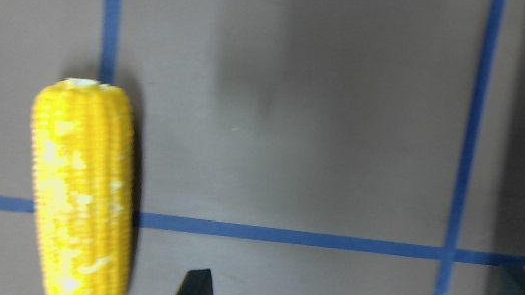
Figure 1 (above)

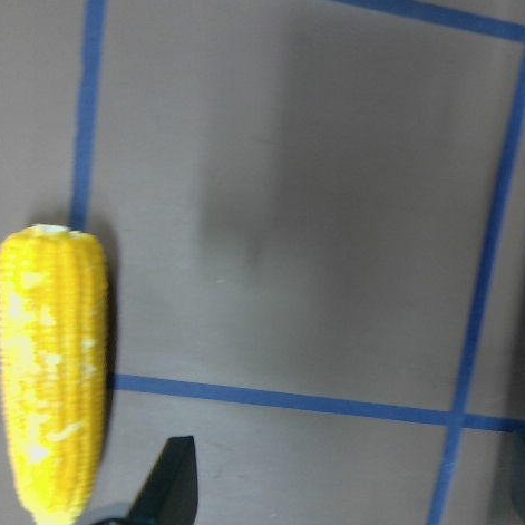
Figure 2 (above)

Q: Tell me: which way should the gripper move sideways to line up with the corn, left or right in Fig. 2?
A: left
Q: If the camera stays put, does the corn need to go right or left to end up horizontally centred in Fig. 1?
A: right
